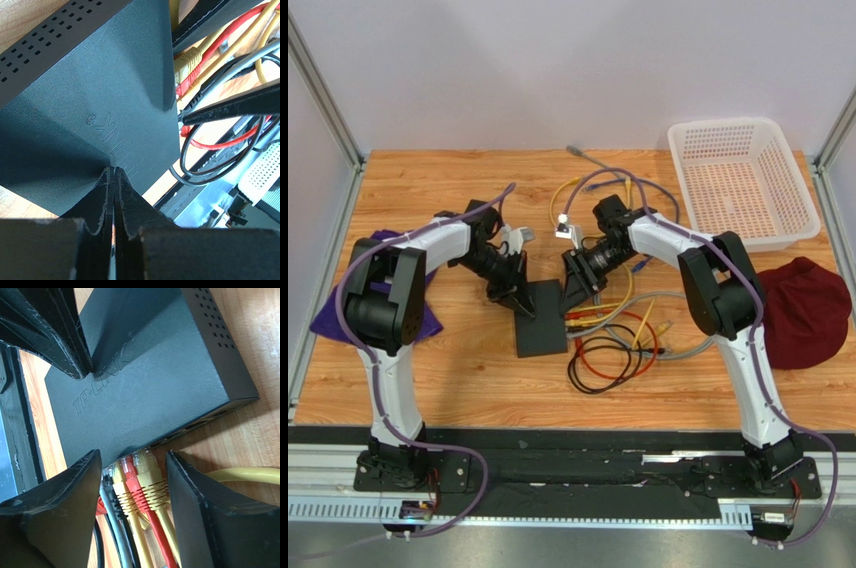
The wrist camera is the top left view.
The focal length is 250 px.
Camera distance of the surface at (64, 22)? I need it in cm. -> 9.3 cm
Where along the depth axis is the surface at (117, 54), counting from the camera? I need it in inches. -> 4.0 in
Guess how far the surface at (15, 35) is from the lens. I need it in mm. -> 92 mm
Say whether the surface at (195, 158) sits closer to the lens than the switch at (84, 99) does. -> no
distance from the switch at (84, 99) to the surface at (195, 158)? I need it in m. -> 0.296 m
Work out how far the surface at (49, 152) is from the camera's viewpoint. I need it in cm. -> 10.5 cm
